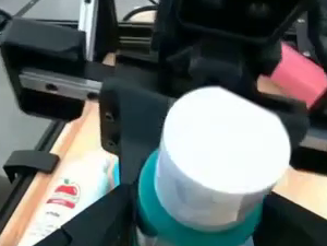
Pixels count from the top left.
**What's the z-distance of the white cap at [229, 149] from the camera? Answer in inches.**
Approx. 3 inches

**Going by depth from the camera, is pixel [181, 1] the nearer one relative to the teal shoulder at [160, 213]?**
No

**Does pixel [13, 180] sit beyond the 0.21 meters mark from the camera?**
Yes

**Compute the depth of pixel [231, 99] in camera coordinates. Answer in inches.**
Approx. 3 inches

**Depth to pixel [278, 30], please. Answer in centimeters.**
Approx. 14 centimeters

